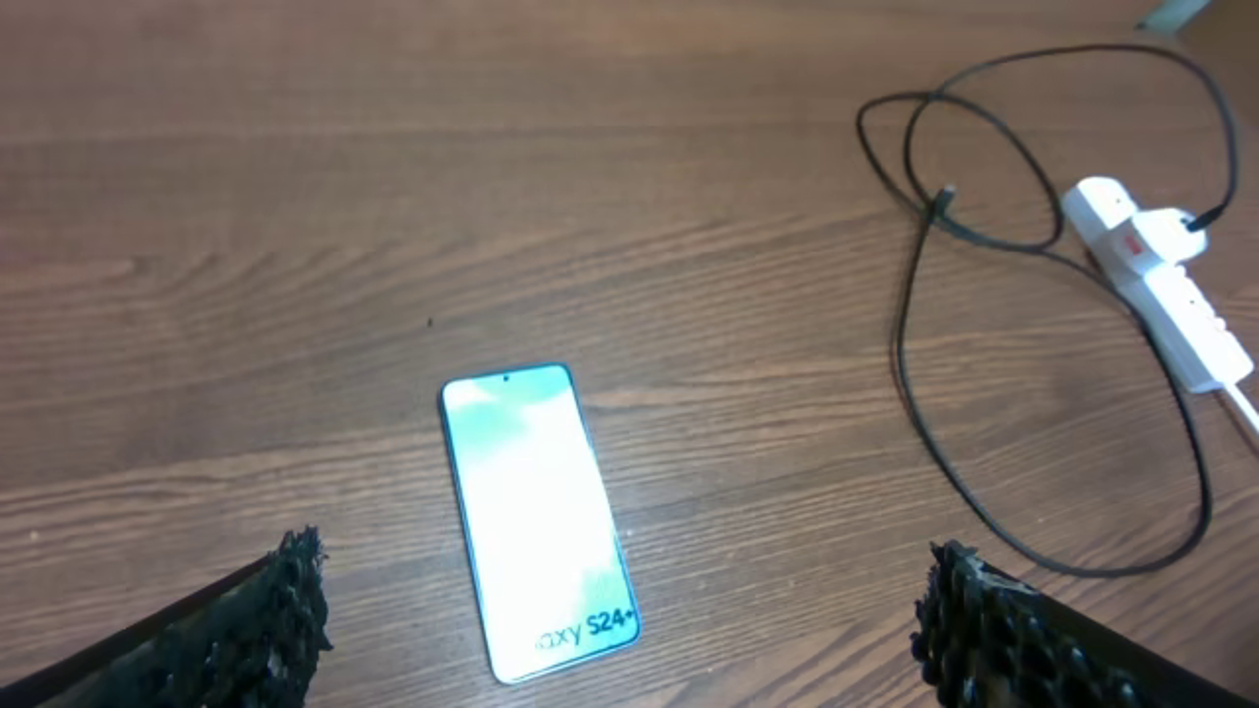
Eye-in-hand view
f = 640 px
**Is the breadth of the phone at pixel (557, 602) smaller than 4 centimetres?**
no

